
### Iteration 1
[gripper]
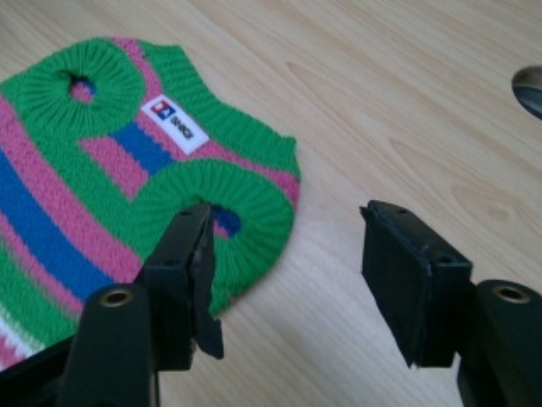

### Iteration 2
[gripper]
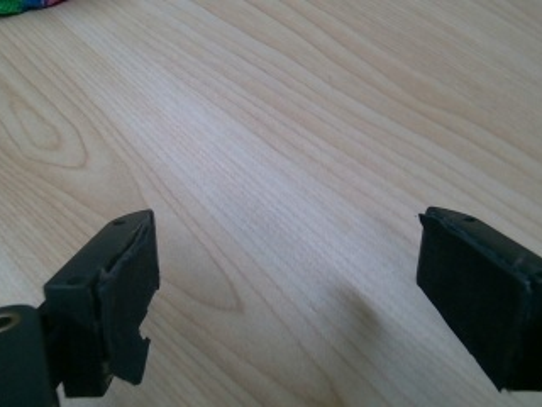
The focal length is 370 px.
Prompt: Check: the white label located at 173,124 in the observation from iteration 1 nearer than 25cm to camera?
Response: yep

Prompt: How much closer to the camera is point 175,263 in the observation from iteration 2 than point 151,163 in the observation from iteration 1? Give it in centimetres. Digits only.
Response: 5.4

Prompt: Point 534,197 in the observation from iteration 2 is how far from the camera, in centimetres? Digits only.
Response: 15.3

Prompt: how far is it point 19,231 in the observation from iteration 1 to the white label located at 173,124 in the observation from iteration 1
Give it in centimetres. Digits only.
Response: 8.5

